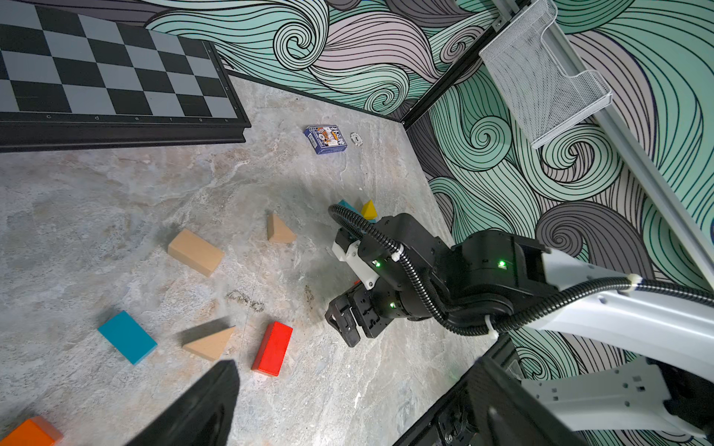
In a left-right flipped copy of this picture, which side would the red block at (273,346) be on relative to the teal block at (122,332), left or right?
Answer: Left
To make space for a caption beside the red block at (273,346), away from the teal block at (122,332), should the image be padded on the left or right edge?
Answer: Right
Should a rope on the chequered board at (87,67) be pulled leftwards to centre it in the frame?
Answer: No
